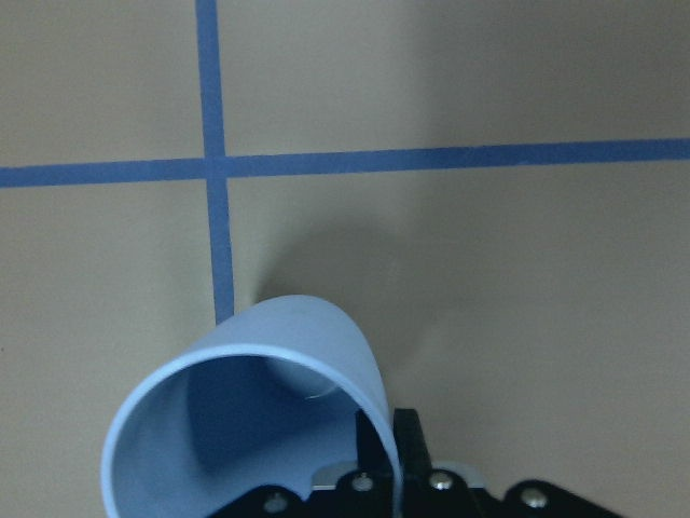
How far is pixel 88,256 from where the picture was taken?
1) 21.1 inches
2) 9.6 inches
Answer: 2)
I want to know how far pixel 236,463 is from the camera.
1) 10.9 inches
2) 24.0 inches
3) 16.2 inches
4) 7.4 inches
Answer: 4)
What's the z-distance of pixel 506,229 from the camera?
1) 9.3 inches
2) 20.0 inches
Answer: 1)
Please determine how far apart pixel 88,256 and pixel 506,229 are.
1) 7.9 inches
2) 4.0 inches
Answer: 1)
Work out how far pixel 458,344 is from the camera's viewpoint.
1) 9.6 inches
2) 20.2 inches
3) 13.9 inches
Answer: 1)
